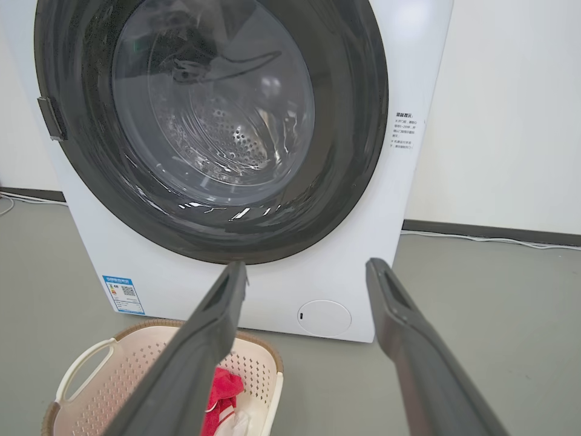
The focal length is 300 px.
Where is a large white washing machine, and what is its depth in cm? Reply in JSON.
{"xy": [235, 108], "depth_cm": 47.5}
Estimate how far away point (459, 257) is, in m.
1.01
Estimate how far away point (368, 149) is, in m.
0.44
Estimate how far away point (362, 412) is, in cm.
55.2
